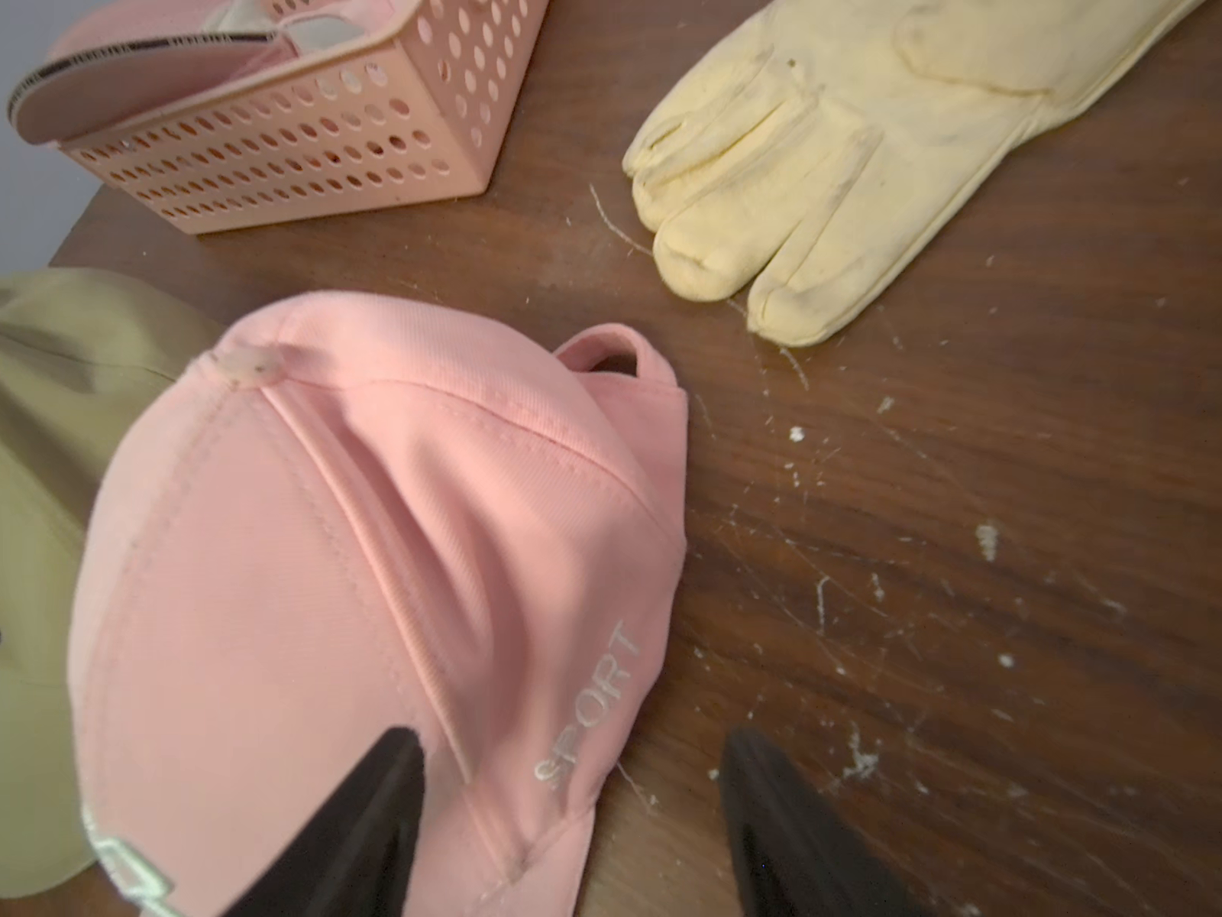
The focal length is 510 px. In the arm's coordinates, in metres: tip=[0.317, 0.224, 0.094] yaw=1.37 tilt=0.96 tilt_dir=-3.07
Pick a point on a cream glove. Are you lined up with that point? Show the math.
Cream glove: at (846, 116)
Where the gripper would land if lowered straight down: (621, 745)
Error right in the image ≈ 0.099 m
Error up in the image ≈ 0.204 m
Image right, in the arm's axes = (cos(yaw), sin(yaw)) = (cos(1.37), sin(1.37)) = (0.199, 0.980)
Image up, in the arm's axes = (-sin(yaw), cos(yaw)) = (-0.980, 0.199)
Move = error right · image right + error up · image up = 0.099 · (0.199, 0.980) + 0.204 · (-0.980, 0.199) = (-0.180, 0.138) m
Target = tip + move = (0.317, 0.224) + (-0.180, 0.138) = (0.137, 0.362) m
Length of the move = √((-0.180)² + 0.138²) = 0.227 m
Lined up (within 0.02 m)? 0.227 ≥ 0.02, so no
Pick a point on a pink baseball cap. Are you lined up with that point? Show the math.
Pink baseball cap: at (388, 539)
Where the gripper would land if lowered straight down: (621, 745)
Error right in the image ≈ -0.031 m
Error up in the image ≈ 0.037 m
Image right, in the arm's axes = (cos(yaw), sin(yaw)) = (cos(1.37), sin(1.37)) = (0.199, 0.980)
Image up, in the arm's axes = (-sin(yaw), cos(yaw)) = (-0.980, 0.199)
Move = error right · image right + error up · image up = -0.031 · (0.199, 0.980) + 0.037 · (-0.980, 0.199) = (-0.042, -0.023) m
Target = tip + move = (0.317, 0.224) + (-0.042, -0.023) = (0.275, 0.201) m
Length of the move = √((-0.042)² + (-0.023)²) = 0.048 m
Lined up (within 0.02 m)? 0.048 ≥ 0.02, so no
